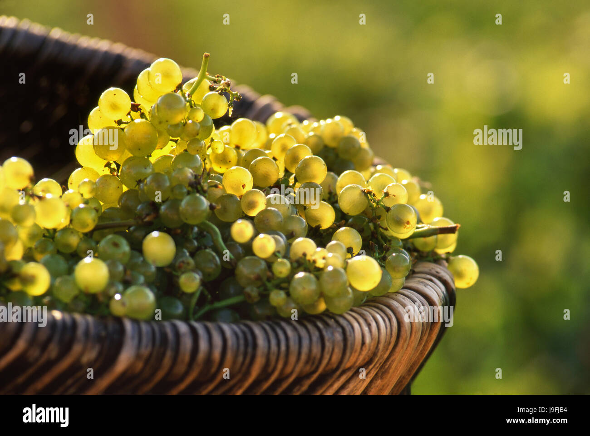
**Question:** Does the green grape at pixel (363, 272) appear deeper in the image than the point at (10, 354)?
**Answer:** yes

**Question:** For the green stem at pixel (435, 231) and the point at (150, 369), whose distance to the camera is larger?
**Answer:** the green stem at pixel (435, 231)

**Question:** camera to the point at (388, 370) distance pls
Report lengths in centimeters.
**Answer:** 35 centimeters

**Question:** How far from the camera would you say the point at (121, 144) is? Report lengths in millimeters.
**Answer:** 357 millimeters

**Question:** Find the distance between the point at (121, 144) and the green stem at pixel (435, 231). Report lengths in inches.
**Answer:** 5 inches

